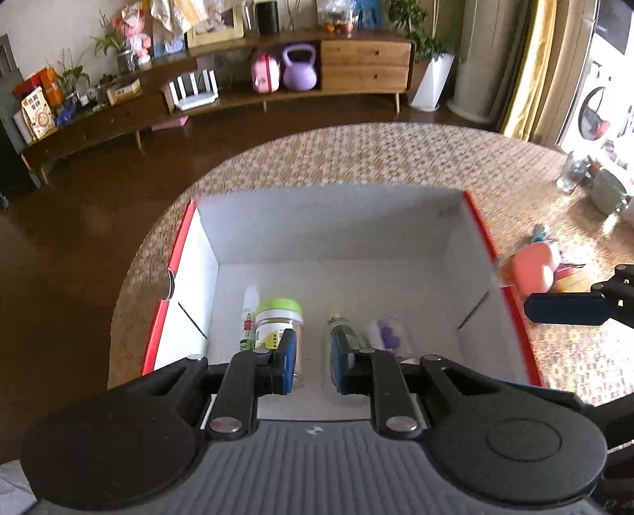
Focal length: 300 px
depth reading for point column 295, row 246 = 33.5 centimetres
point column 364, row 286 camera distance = 33.0 centimetres
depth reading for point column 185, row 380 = 7.8 centimetres
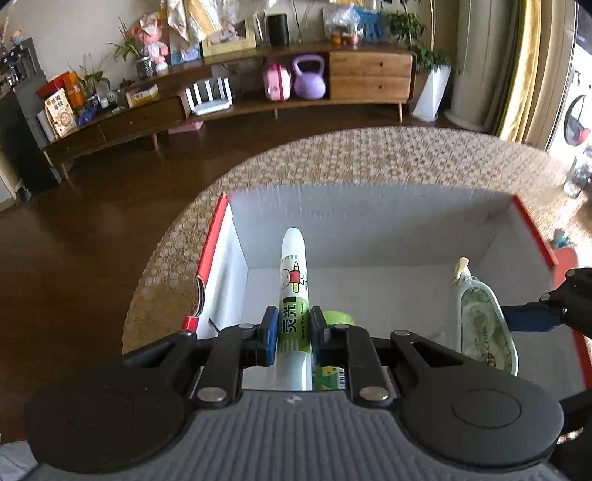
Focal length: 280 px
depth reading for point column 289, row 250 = 17.3 centimetres
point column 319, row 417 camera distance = 5.2 centimetres
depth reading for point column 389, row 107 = 163.0 centimetres
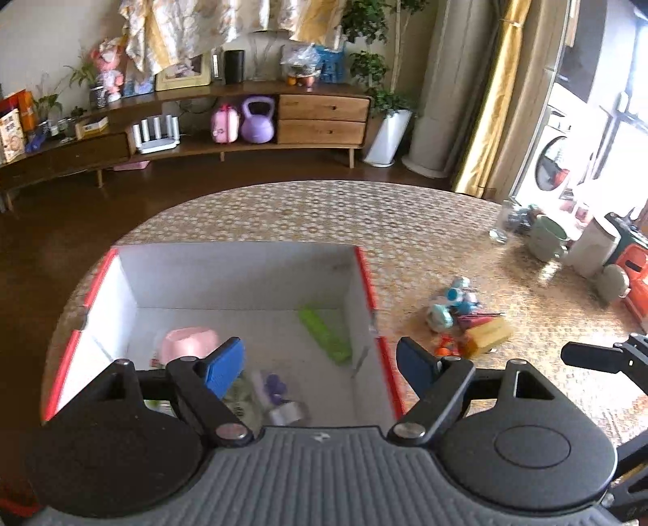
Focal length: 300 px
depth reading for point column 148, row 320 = 33.5 centimetres
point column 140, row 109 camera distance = 128.1 centimetres
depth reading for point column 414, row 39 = 135.8 centimetres
